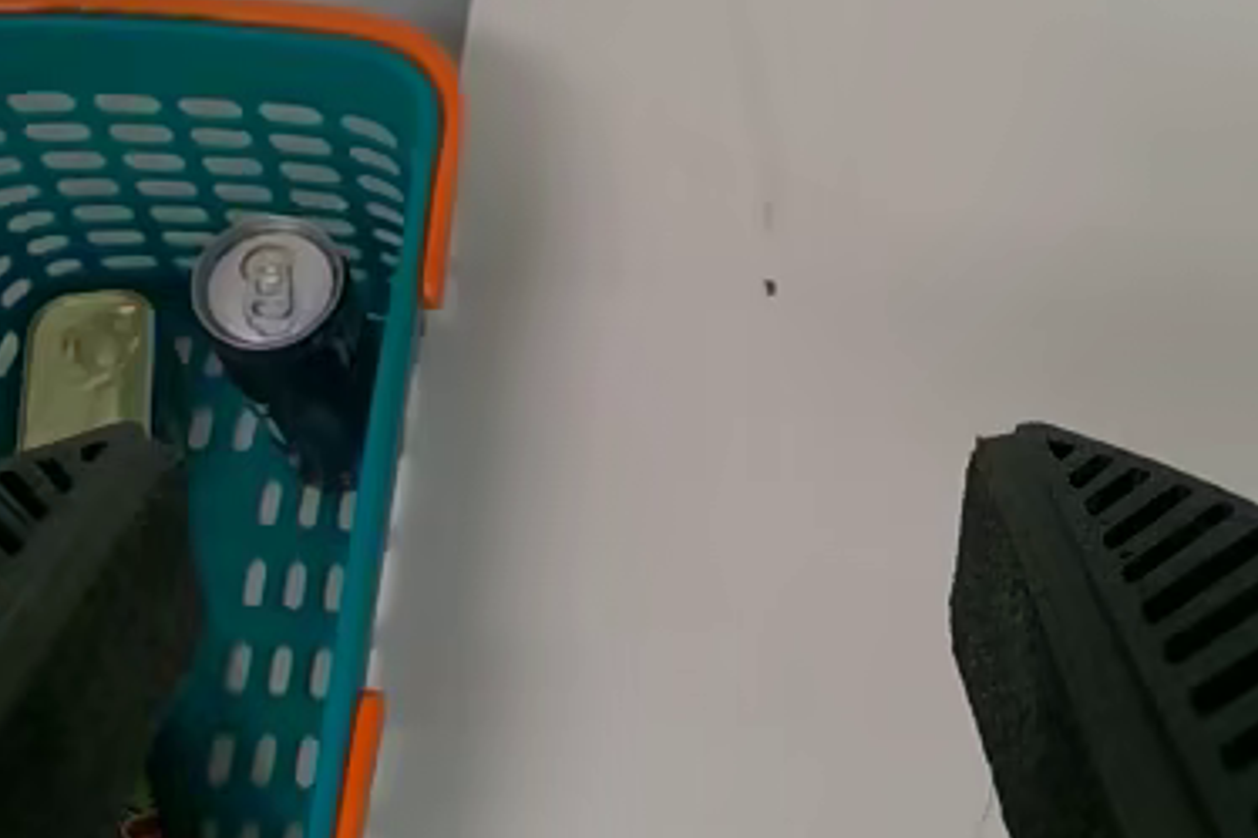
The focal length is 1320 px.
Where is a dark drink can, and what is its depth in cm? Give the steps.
Pixel: (280, 311)
Endpoints: (234, 383), (364, 318)
Size in pixels = √((364 - 234)² + (383 - 318)²) = 145 px
Physical size ≈ 5.3 cm
Distance from the camera = focal length × physical size / size in pixels = 1320 × 5.3 / 145 = 48.2 cm
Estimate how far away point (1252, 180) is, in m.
0.519
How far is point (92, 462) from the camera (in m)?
0.111
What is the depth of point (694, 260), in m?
0.499
